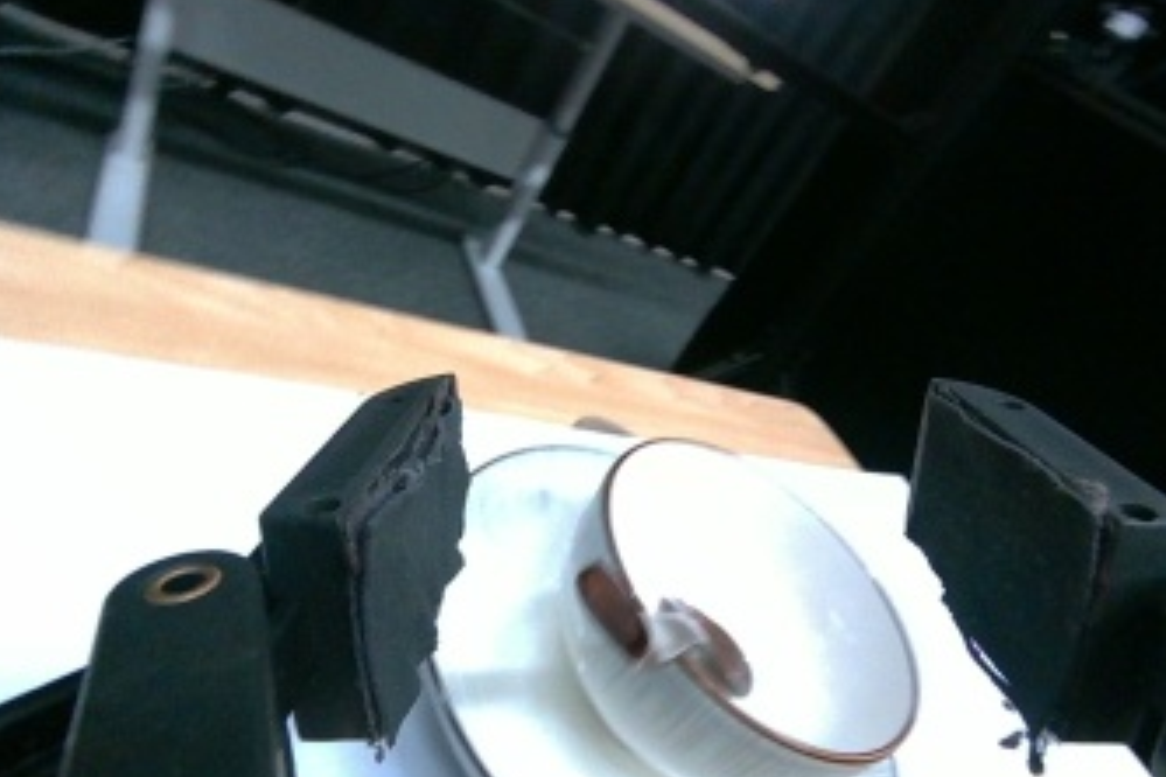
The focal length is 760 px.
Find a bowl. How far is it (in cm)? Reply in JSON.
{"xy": [754, 645], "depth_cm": 25.6}
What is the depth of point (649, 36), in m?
2.129
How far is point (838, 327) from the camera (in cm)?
146.7
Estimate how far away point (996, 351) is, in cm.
122.8
